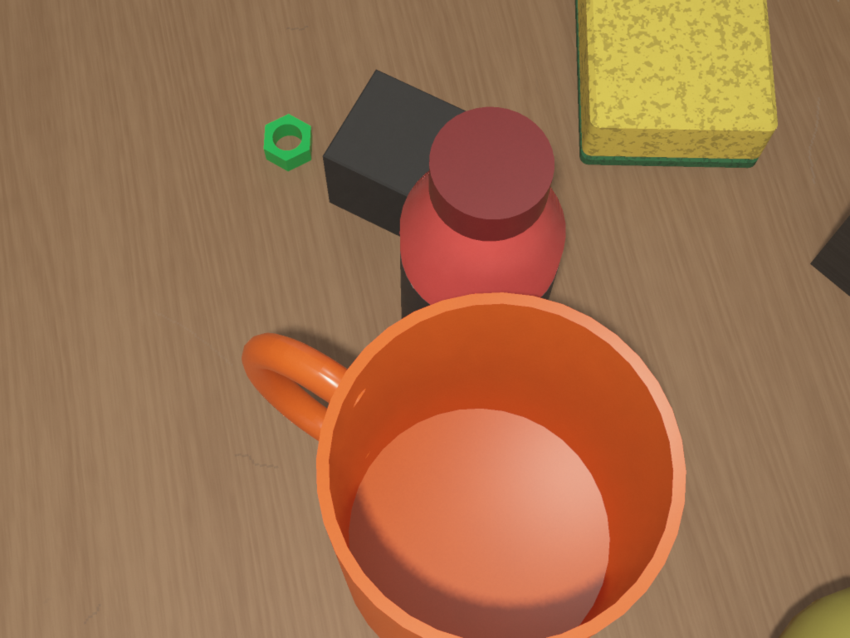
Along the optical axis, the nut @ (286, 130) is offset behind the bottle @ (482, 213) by 14.4 cm.
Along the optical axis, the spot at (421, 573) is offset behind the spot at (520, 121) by 8.4 cm.
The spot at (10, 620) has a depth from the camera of 37.4 cm.
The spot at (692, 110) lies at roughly 40.3 cm from the camera.
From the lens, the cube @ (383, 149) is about 39.0 cm away.
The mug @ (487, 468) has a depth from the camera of 38.8 cm.
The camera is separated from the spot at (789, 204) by 42.5 cm.
